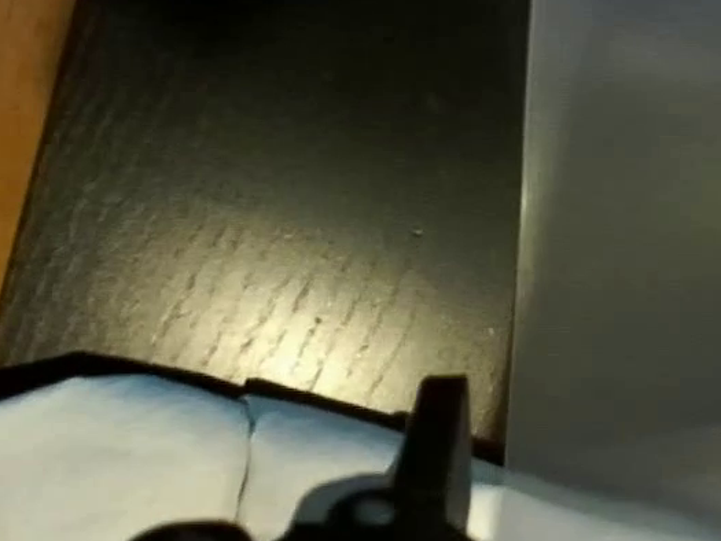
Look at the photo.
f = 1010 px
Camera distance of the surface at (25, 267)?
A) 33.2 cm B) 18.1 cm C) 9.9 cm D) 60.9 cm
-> A)
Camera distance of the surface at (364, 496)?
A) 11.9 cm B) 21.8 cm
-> A)
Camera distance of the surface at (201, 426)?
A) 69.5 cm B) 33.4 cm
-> B)
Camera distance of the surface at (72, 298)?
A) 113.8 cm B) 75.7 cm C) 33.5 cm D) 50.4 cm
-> C)
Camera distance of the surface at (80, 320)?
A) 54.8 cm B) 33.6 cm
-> B)
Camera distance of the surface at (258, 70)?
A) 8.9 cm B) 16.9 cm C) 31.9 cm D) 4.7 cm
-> C)
